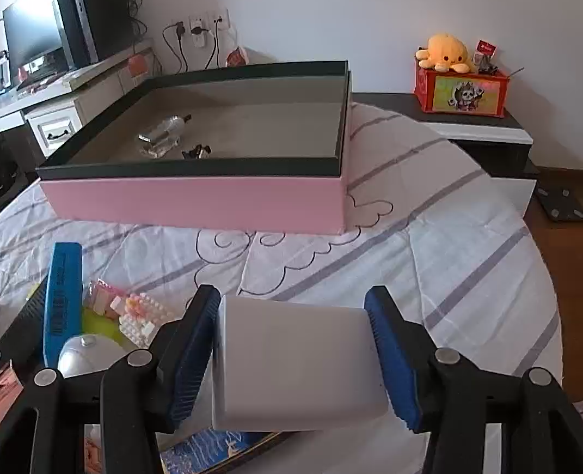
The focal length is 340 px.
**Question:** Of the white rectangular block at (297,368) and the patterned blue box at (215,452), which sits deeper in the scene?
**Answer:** The patterned blue box

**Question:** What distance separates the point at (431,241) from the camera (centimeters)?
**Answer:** Roughly 21.0 cm

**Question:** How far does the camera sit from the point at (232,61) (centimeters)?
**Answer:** Roughly 112.3 cm

